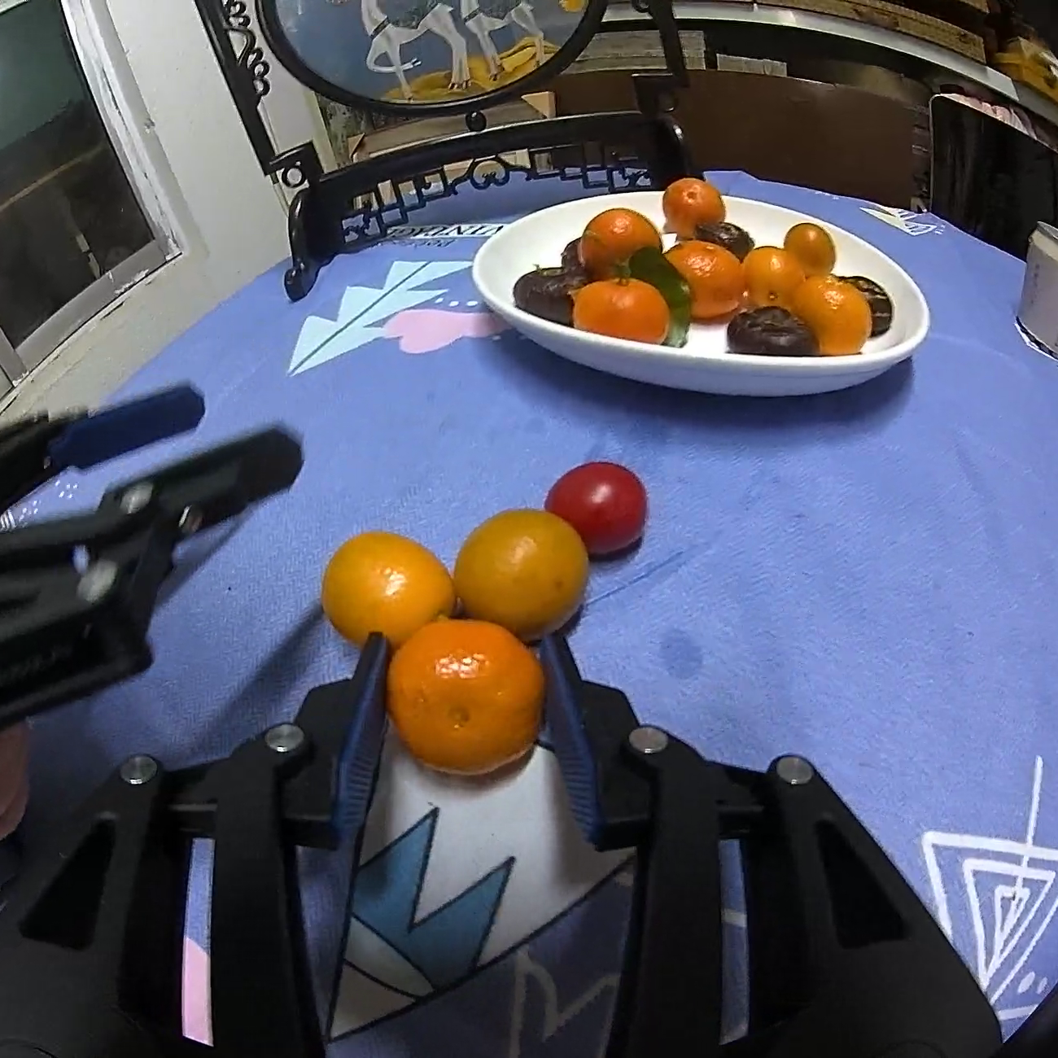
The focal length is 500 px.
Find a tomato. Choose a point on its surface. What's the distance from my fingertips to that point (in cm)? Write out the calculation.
Where the fingertips would meet: at (468, 654), depth ≈ 12.9 cm
Tomato: at (601, 501), depth ≈ 14.0 cm
Ahead = object depth − fingertip depth = 14.0 − 12.9 = 1.1 cm
Right of the fingertips ≈ 3.8 cm
Down from the fingertips ≈ -4.1 cm
Straight-line distance = √(ahead² + right² + down²) = √(1.1² + 3.8² + (-4.1)²) = 5.7 cm
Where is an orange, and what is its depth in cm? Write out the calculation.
Pixel: (384, 582)
Edge pixels: (329, 619), (435, 556)
Size in pixels = √((435 − 329)² + (619 − 556)²) = 123 px
True size ≈ 3.4 cm
Depth = focal length × true size ÷ size in pixels = 500 × 3.4 ÷ 123 = 13.8 cm
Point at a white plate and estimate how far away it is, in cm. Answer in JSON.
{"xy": [534, 240], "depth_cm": 28.8}
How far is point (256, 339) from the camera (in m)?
0.353
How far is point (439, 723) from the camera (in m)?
0.103
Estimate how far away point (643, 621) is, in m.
0.136
